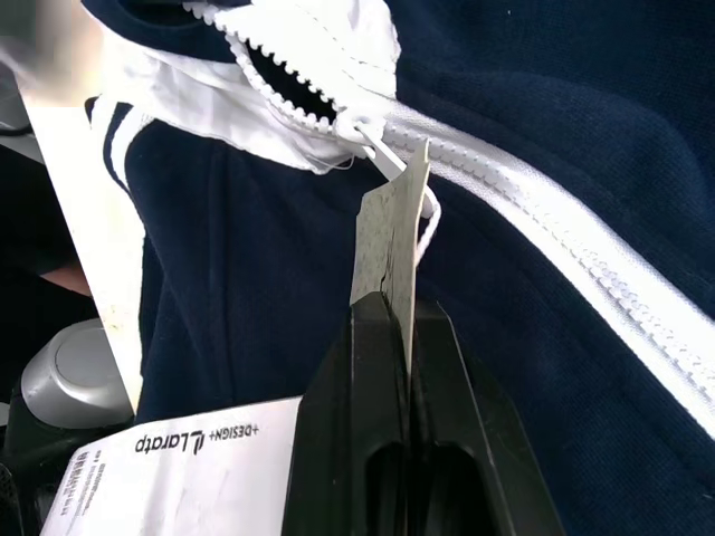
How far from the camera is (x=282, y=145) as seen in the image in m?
0.14

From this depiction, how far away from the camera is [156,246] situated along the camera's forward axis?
0.16 metres

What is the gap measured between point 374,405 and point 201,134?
0.433ft

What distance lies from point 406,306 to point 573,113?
0.06 m

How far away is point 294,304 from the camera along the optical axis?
13.1 centimetres

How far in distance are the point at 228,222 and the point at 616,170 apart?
112mm

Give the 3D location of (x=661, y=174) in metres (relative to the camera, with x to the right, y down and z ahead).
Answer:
(0.063, -0.019, 0.089)

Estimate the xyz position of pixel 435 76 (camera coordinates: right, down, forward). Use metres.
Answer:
(0.021, -0.047, 0.108)

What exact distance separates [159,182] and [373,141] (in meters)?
0.09

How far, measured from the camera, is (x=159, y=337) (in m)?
0.14

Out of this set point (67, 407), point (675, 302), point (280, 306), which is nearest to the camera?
point (675, 302)

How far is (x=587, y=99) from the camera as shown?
9.6 cm

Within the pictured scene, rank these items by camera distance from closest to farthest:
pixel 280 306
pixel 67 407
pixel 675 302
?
pixel 675 302 < pixel 280 306 < pixel 67 407

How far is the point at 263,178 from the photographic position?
147 mm

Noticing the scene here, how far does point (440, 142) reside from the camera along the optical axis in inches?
4.22

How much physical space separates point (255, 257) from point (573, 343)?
93mm

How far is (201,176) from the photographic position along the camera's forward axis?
0.516 ft

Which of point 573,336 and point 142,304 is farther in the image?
point 142,304

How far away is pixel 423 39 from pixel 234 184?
7.6cm

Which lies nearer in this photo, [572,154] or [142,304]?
[572,154]

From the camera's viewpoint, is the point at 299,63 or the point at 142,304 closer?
the point at 299,63

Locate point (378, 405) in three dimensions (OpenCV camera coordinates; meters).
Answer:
(0.004, 0.019, 0.060)

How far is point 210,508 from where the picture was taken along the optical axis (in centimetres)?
10.3
